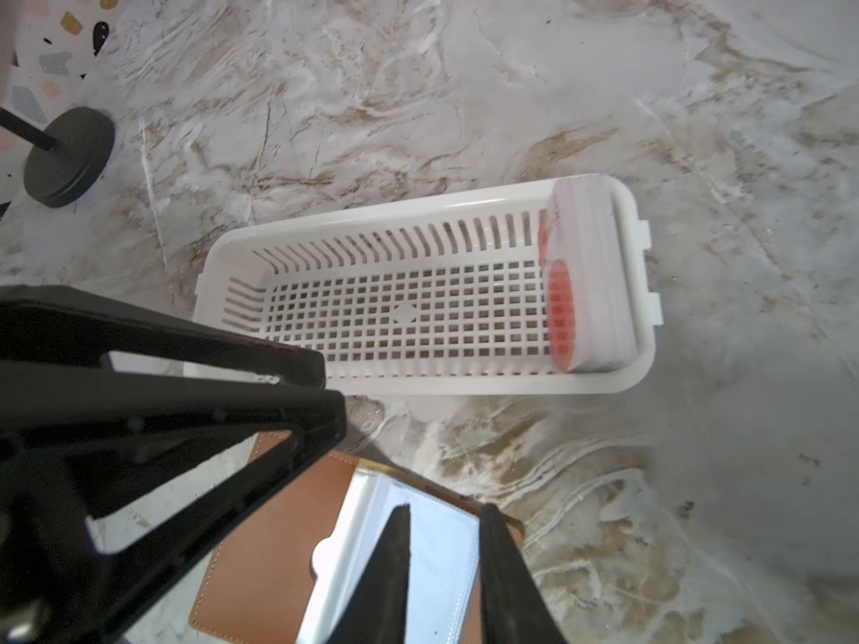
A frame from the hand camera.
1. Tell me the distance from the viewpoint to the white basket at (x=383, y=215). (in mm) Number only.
220
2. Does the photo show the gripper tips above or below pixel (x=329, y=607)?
Above
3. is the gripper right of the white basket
Yes
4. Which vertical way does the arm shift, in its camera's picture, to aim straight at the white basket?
up
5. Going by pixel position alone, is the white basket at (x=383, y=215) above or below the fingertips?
Above
